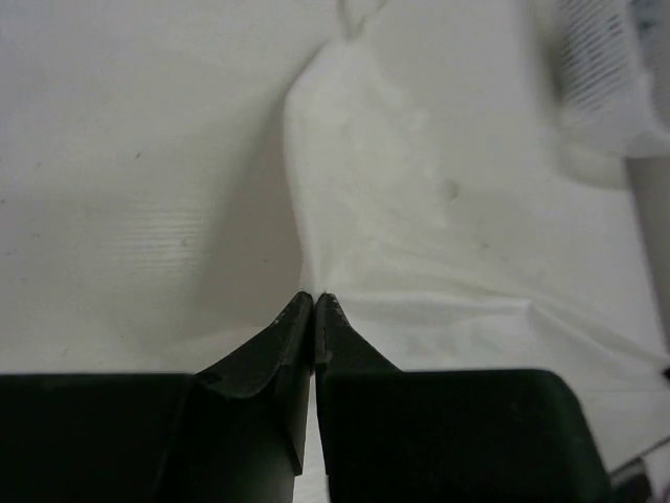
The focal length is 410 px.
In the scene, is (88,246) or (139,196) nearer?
(88,246)

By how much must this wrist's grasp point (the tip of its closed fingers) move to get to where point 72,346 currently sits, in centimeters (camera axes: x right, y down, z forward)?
(-14.5, 3.6, 8.9)

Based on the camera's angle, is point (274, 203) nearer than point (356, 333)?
No

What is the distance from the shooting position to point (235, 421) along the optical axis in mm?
47

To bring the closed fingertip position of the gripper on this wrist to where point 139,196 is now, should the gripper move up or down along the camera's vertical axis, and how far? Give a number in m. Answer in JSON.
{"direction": "up", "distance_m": 0.058}

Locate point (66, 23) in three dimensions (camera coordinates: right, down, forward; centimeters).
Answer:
(-17.5, -15.7, 27.2)

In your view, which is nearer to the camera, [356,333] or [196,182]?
[356,333]

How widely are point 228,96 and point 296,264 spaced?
0.475 ft

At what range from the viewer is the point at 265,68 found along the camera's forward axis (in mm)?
349

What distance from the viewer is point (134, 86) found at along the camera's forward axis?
287mm

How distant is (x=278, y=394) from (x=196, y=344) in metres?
0.23

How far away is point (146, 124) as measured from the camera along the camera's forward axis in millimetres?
287

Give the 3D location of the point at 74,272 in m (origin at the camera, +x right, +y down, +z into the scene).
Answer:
(-0.154, 0.009, 0.247)

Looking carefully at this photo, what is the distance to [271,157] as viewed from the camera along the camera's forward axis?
0.33m

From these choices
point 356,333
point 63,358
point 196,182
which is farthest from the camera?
point 196,182

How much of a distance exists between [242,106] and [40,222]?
17.0 centimetres

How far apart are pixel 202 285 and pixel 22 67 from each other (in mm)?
176

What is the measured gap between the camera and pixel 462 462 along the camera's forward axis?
29mm

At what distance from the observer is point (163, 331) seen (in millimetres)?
266

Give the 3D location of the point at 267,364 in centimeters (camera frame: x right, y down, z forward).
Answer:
(-1.2, 2.2, 8.3)

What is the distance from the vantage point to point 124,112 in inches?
11.03

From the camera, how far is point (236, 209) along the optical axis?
0.31m

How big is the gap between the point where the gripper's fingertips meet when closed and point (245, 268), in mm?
164

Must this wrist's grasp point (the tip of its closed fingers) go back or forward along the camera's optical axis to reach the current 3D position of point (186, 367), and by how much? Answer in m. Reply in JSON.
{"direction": "forward", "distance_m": 0.120}

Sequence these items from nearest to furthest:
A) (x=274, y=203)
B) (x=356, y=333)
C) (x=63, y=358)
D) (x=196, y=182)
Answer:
(x=356, y=333), (x=63, y=358), (x=196, y=182), (x=274, y=203)

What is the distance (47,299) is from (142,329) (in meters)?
0.06

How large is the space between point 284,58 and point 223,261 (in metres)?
0.20
